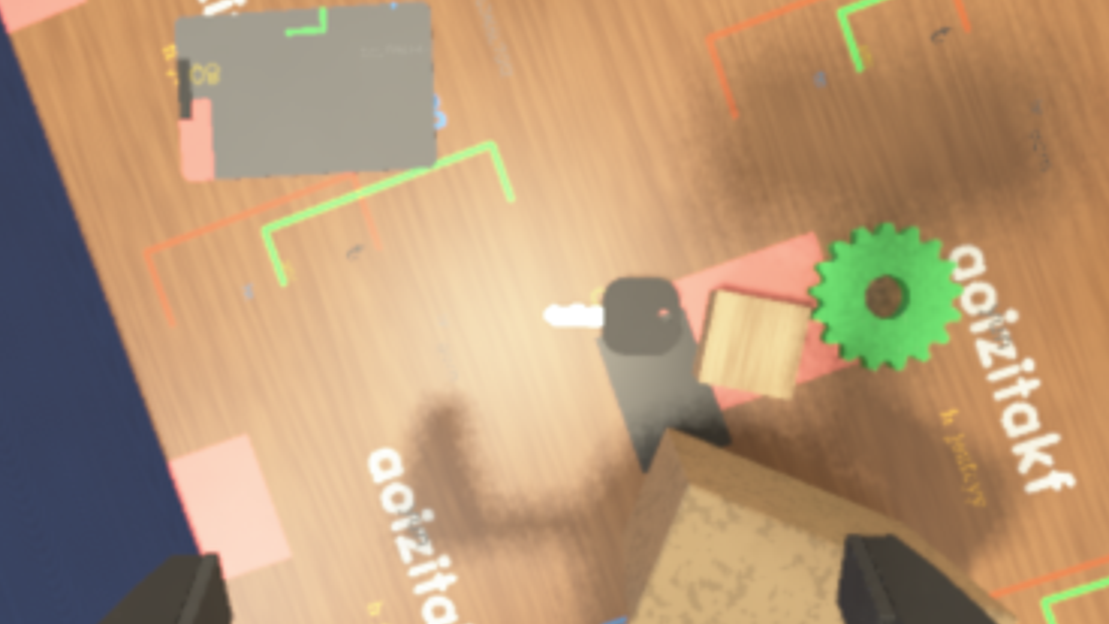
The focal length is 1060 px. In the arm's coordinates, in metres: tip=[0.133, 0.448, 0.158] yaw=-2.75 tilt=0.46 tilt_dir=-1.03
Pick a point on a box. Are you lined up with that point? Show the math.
Box: at (757, 577)
Spot straight below the gripper: (570, 427)
Error right in the picture ≈ 0.047 m
Error up in the picture ≈ -0.024 m
Picture right, in the arm's axes = (cos(yaw), sin(yaw)) = (cos(-2.75), sin(-2.75)) = (-0.924, -0.382)
Picture up, in the arm's axes = (-sin(yaw), cos(yaw)) = (0.382, -0.924)
Move = error right × picture right + error up × picture up = 0.047 × (-0.924, -0.382) + (-0.024) × (0.382, -0.924) = (-0.053, 0.004) m
New position = tip + move = (0.133, 0.448) + (-0.053, 0.004) = (0.080, 0.452) m
Distance to move = √((-0.053)² + 0.004²) = 0.053 m
Lined up (within 0.02 m)? 0.053 ≥ 0.02, so no
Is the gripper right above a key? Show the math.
Key: at (631, 315)
Spot straight below the gripper: (570, 427)
Error right in the picture ≈ 0.020 m
Error up in the picture ≈ 0.036 m
Picture right, in the arm's axes = (cos(yaw), sin(yaw)) = (cos(-2.75), sin(-2.75)) = (-0.924, -0.382)
Picture up, in the arm's axes = (-sin(yaw), cos(yaw)) = (0.382, -0.924)
Move = error right × picture right + error up × picture up = 0.020 × (-0.924, -0.382) + 0.036 × (0.382, -0.924) = (-0.005, -0.041) m
New position = tip + move = (0.133, 0.448) + (-0.005, -0.041) = (0.128, 0.407) m
Distance to move = √((-0.005)² + (-0.041)²) = 0.041 m
Lined up (within 0.02 m)? 0.041 ≥ 0.02, so no
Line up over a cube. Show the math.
Cube: at (751, 345)
Spot straight below the gripper: (570, 427)
Error right in the picture ≈ 0.055 m
Error up in the picture ≈ 0.027 m
Picture right, in the arm's axes = (cos(yaw), sin(yaw)) = (cos(-2.75), sin(-2.75)) = (-0.924, -0.382)
Picture up, in the arm's axes = (-sin(yaw), cos(yaw)) = (0.382, -0.924)
Move = error right × picture right + error up × picture up = 0.055 × (-0.924, -0.382) + 0.027 × (0.382, -0.924) = (-0.041, -0.046) m
New position = tip + move = (0.133, 0.448) + (-0.041, -0.046) = (0.092, 0.402) m
Distance to move = √((-0.041)² + (-0.046)²) = 0.062 m
Lined up already (within 0.02 m)? 0.062 ≥ 0.02, so no
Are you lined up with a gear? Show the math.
Gear: at (914, 308)
Spot straight below the gripper: (570, 427)
Error right in the picture ≈ 0.108 m
Error up in the picture ≈ 0.036 m
Picture right, in the arm's axes = (cos(yaw), sin(yaw)) = (cos(-2.75), sin(-2.75)) = (-0.924, -0.382)
Picture up, in the arm's axes = (-sin(yaw), cos(yaw)) = (0.382, -0.924)
Move = error right × picture right + error up × picture up = 0.108 × (-0.924, -0.382) + 0.036 × (0.382, -0.924) = (-0.086, -0.075) m
New position = tip + move = (0.133, 0.448) + (-0.086, -0.075) = (0.047, 0.373) m
Distance to move = √((-0.086)² + (-0.075)²) = 0.114 m
Lined up (within 0.02 m)? 0.114 ≥ 0.02, so no
